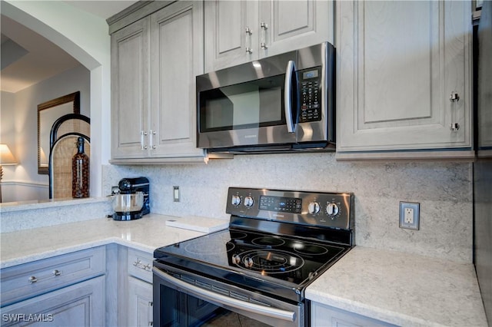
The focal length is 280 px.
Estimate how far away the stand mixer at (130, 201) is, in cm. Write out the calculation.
Endpoints: (130, 177), (130, 220)
Actual size: about 30.9 cm
Size in the image = 220 - 177 = 43 px
Distance = focal length * actual size / size in the image = 280 * 30.9 / 43 = 201.2 cm
